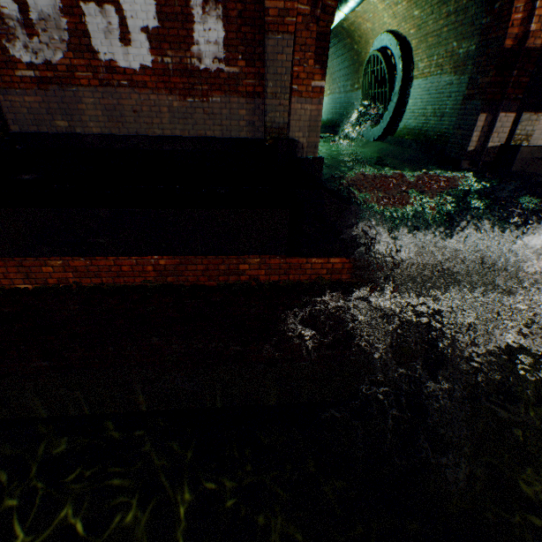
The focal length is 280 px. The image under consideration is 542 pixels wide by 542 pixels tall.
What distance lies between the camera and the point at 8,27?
4.43 metres

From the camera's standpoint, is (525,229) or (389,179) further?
(389,179)

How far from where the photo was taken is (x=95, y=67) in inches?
188

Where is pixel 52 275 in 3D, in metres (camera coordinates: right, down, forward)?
(-3.20, 0.07, 4.12)

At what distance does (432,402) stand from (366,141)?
9910mm

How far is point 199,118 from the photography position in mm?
5266

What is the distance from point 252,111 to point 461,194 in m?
4.17

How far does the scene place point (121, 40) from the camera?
4.63 metres

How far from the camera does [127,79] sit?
4880 millimetres

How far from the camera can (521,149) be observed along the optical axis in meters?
5.48

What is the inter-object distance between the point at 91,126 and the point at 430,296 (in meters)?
6.93

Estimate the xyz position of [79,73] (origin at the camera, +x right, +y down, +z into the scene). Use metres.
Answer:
(-3.24, -3.33, 4.79)

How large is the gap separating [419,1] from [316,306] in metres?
9.09

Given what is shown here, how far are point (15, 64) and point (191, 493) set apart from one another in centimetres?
794

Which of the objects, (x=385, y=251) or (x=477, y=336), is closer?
(x=385, y=251)

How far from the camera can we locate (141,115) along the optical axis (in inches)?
203

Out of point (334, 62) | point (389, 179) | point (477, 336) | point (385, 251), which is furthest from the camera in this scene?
point (334, 62)

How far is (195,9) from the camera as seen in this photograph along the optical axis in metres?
4.53

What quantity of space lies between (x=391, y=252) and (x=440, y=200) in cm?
210

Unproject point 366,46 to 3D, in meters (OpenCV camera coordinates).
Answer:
(3.88, -9.10, 11.56)

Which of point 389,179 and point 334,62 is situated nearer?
point 389,179

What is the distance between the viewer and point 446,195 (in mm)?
5560

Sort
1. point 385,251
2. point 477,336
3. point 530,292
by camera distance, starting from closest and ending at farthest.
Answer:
point 385,251, point 530,292, point 477,336
